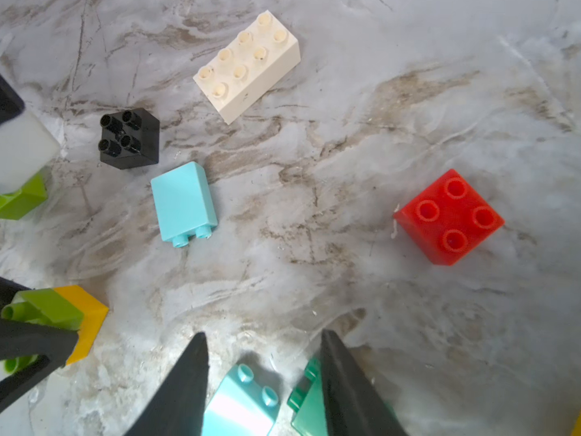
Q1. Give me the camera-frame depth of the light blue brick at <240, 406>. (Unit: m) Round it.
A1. Approximately 0.14 m.

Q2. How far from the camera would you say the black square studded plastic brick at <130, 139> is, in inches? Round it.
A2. Estimated at 7 in.

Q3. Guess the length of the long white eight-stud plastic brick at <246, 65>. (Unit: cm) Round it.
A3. Around 6 cm long.

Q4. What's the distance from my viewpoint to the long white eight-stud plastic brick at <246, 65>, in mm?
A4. It's about 170 mm away.

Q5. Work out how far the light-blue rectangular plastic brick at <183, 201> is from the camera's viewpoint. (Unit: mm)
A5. Around 166 mm.

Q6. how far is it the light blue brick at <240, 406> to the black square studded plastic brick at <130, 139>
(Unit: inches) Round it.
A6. 6 in or so.

